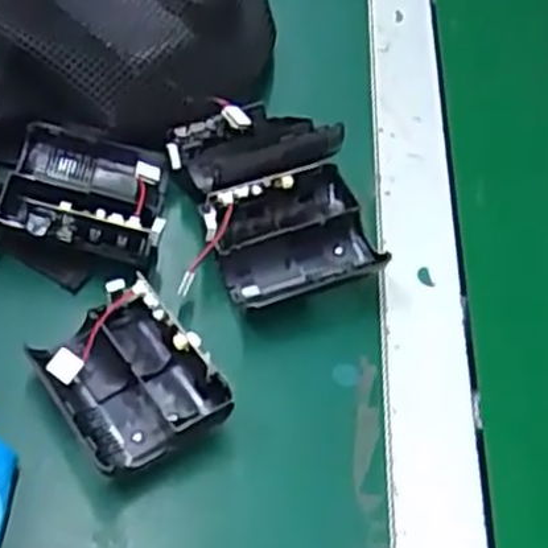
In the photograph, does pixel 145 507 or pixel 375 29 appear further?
pixel 375 29

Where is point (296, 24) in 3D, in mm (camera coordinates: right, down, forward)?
(16, -179, 638)

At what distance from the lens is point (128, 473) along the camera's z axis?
0.39 meters

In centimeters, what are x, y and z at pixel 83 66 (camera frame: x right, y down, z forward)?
(-10.0, -10.9, 45.8)

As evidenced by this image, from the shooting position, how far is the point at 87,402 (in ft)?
1.30

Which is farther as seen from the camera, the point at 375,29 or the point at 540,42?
the point at 540,42

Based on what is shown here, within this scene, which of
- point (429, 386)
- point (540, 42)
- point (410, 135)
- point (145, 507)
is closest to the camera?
point (145, 507)

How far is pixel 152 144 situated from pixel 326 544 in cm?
22.3

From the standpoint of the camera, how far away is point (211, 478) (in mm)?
398

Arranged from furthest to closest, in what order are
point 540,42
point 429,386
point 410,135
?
1. point 540,42
2. point 410,135
3. point 429,386

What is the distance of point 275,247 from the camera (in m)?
0.45

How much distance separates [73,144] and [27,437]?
158mm

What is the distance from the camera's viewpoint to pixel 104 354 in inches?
15.82

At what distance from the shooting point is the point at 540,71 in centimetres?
167.1

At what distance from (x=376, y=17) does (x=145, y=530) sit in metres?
0.38

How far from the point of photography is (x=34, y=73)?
1.467 feet

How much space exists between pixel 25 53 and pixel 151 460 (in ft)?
0.71

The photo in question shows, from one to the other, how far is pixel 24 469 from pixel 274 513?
0.11 meters

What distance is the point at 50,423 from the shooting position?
407mm

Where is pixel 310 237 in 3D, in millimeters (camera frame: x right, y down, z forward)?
(19, -19, 459)

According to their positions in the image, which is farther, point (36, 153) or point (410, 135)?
point (410, 135)

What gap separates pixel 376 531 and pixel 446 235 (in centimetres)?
16.9

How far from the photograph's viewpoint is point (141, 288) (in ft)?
1.31
